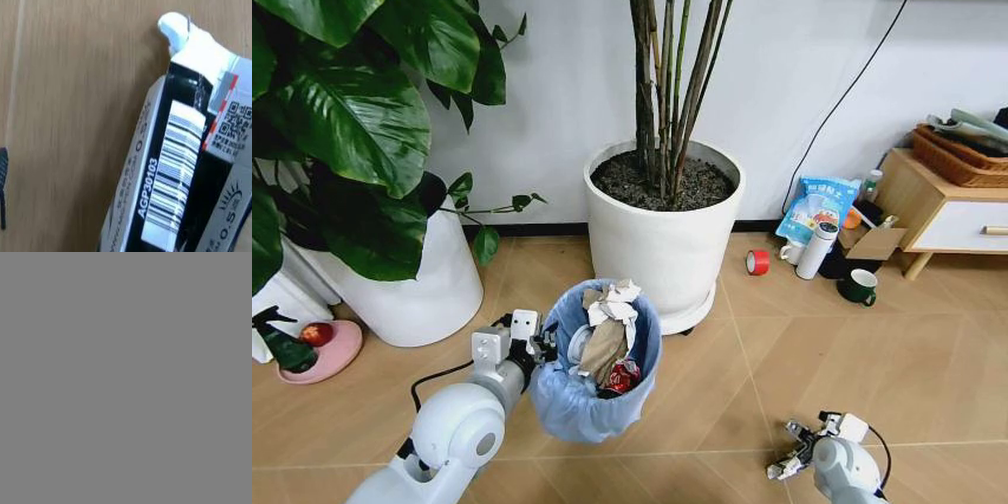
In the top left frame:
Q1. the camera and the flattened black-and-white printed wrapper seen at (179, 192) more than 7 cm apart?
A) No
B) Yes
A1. B

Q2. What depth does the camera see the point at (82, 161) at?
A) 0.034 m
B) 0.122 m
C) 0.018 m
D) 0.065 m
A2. B

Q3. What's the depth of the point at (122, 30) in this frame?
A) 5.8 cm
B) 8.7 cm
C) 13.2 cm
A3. C

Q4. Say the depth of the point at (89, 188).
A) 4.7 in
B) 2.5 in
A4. A

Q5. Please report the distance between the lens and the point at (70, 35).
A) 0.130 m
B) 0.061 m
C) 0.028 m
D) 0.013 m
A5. A

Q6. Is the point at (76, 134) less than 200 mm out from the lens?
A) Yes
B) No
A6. A

